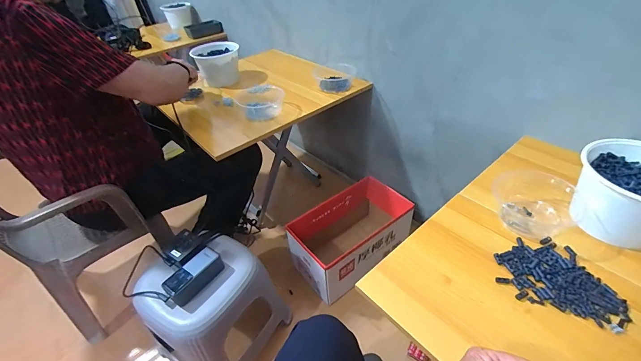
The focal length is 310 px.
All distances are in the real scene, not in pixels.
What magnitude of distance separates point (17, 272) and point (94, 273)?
25.1 cm

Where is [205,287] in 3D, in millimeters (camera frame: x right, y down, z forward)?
(-258, 240, 692)

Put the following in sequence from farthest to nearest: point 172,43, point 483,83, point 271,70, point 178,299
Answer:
point 172,43
point 271,70
point 483,83
point 178,299

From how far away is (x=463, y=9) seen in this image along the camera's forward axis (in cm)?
72.3

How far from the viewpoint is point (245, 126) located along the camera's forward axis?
3.001ft

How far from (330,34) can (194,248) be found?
2.694 feet

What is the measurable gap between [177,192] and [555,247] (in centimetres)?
87.2

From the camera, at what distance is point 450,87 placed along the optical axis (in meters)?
0.828

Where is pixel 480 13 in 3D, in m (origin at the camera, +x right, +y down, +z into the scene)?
(0.364, -0.381, 0.701)

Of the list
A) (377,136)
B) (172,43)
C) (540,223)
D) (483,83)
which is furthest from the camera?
(172,43)

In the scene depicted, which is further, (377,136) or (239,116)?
(377,136)

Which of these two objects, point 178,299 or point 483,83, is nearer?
point 178,299

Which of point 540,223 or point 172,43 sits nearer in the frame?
point 540,223

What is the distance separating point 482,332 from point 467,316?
0.025m

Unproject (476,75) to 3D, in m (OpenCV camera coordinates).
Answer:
(0.387, -0.262, 0.766)

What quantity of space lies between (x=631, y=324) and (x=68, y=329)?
126.8cm

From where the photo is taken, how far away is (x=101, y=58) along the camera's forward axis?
2.344 feet

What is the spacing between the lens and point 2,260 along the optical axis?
1034mm

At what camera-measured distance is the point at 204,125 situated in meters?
1.048

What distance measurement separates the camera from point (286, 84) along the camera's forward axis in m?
1.190

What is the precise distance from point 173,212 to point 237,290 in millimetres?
650

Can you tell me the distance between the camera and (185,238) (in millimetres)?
747

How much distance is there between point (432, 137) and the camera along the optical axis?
0.934m
